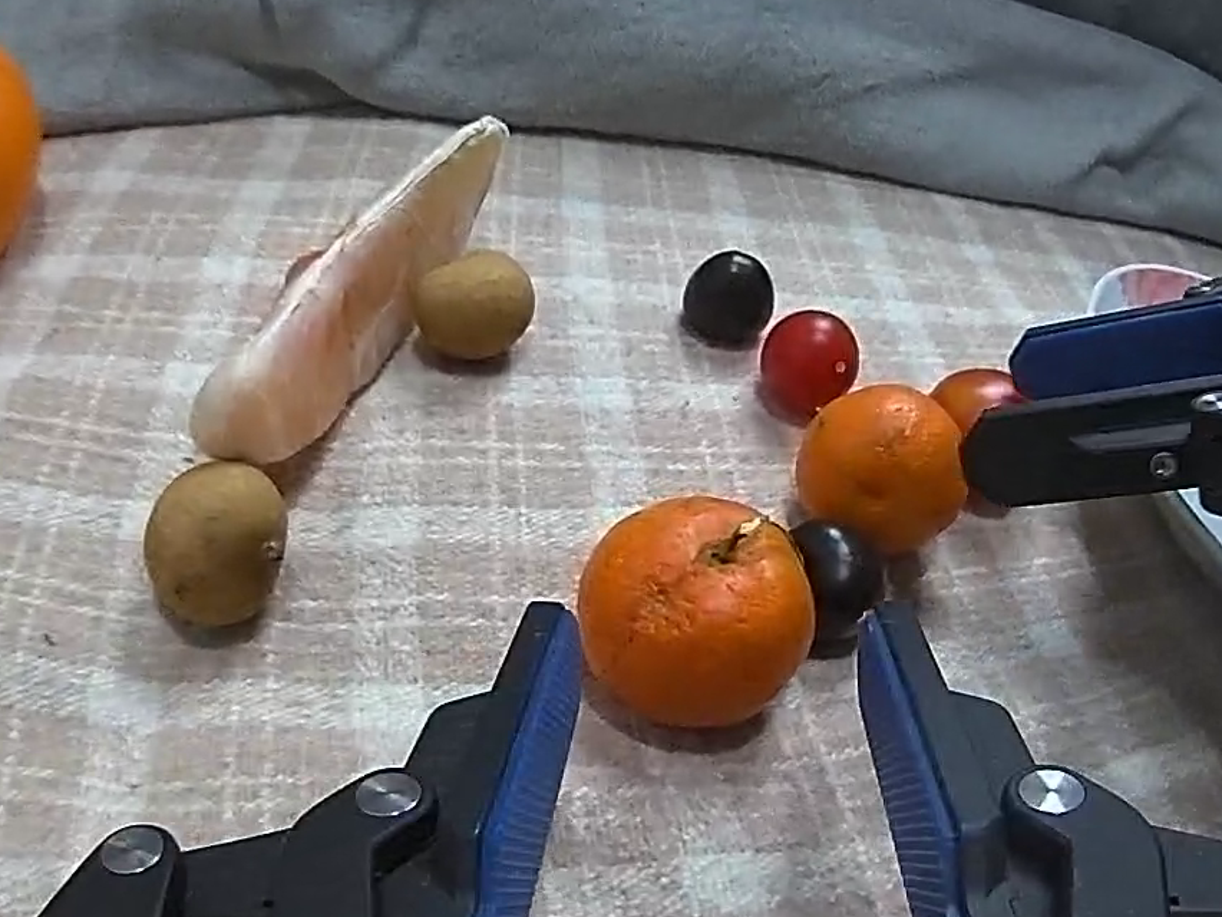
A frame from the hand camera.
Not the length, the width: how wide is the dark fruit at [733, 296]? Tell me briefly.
I'd say 0.023 meters.
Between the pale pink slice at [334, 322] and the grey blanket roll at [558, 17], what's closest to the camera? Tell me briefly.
The pale pink slice is in front.
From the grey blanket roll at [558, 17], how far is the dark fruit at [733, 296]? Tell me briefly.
Roughly 0.117 meters in a straight line.
